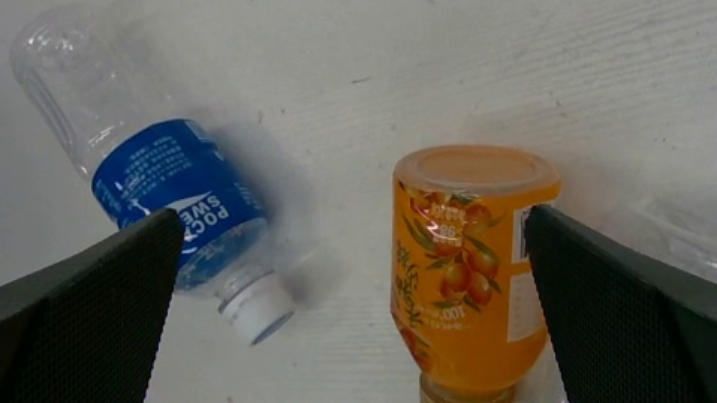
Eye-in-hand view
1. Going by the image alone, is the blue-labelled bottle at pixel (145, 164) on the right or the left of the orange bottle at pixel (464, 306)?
left
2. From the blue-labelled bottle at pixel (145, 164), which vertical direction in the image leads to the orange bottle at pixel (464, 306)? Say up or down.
down
